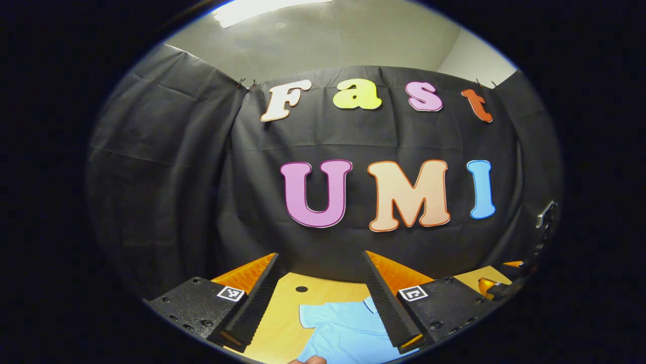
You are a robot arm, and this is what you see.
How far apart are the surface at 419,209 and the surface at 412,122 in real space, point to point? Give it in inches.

16.3 in

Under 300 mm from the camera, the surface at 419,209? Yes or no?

No

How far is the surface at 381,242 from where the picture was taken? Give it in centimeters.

55.0 cm

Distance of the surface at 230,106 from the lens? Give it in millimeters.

776 mm

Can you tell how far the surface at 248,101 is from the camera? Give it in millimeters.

845 mm

